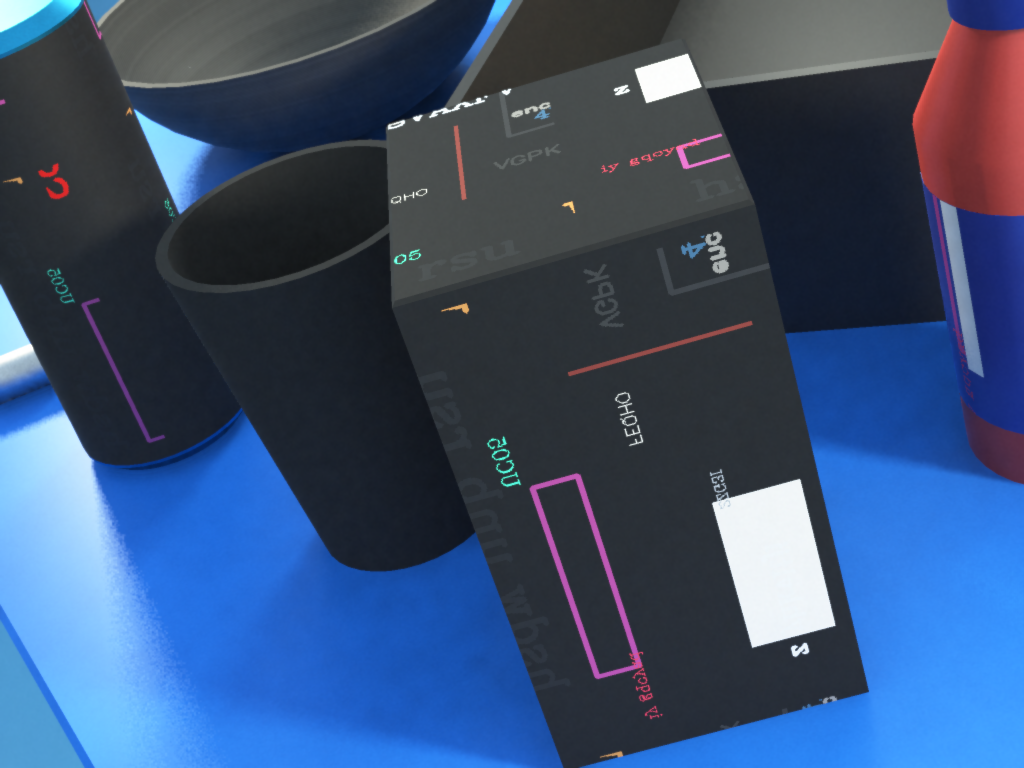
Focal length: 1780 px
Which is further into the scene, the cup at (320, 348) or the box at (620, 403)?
Looks like the cup.

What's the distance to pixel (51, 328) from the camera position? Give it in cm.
Estimated at 49cm.

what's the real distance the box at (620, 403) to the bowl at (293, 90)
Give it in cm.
Best guess: 32cm.

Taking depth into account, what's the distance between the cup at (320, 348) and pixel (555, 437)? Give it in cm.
Close to 9cm.

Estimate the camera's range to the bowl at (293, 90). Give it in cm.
That's 61cm.

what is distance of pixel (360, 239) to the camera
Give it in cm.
About 45cm from the camera.

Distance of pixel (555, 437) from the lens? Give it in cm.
32cm or so.

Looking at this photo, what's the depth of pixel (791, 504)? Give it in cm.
It's roughly 34cm from the lens.

